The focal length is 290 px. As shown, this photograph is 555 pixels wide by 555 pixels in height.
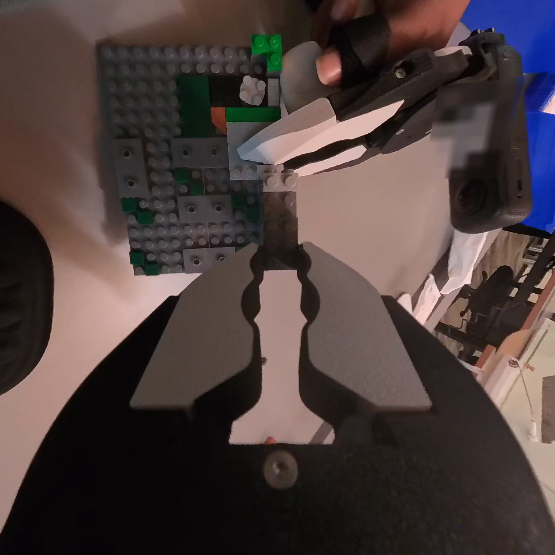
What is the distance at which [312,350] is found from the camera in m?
0.077

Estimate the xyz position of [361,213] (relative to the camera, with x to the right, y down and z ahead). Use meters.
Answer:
(0.103, -0.079, 0.350)

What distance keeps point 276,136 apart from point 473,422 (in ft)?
0.478

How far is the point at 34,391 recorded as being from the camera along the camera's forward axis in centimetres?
19.9

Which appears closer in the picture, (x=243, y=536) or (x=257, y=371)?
(x=243, y=536)

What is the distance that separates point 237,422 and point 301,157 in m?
0.304

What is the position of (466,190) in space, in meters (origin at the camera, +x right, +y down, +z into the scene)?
(0.122, -0.056, 0.183)

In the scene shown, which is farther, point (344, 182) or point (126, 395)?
point (344, 182)

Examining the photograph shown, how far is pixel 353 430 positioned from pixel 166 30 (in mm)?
225

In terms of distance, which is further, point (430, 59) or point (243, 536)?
point (430, 59)

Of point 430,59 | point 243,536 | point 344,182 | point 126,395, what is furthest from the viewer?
point 344,182

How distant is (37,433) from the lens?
21.0 cm

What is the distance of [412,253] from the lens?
47.5 cm

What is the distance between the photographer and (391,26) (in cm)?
14.3

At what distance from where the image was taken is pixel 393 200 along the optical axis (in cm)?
38.4

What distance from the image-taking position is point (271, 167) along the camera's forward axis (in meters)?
0.149

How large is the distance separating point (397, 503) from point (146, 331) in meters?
0.069

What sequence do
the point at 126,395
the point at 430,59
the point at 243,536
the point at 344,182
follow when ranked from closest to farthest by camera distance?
the point at 243,536, the point at 126,395, the point at 430,59, the point at 344,182

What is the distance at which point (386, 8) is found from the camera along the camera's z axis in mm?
154

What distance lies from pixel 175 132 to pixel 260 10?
0.118 metres

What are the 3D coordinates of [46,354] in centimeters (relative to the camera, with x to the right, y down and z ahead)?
(-15.2, 5.0, 19.5)

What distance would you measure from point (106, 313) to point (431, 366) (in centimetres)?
21.0

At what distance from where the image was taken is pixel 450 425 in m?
0.061
